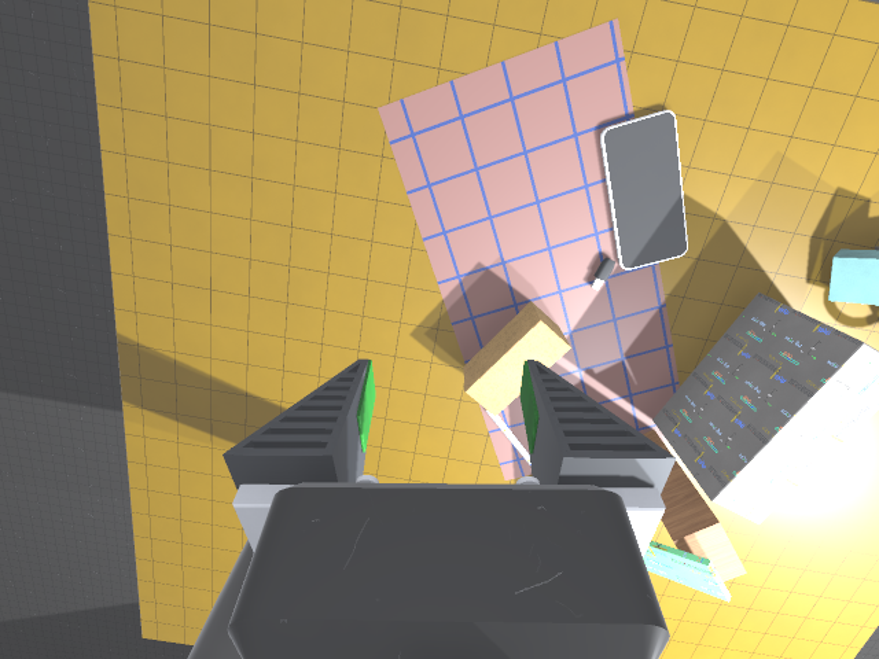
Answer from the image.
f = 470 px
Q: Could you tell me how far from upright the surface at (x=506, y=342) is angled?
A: 1°
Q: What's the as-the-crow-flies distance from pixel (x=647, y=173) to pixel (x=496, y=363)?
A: 238 mm
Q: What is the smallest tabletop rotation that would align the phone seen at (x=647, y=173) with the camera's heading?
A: 20°
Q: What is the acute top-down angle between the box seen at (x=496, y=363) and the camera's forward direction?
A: 37°
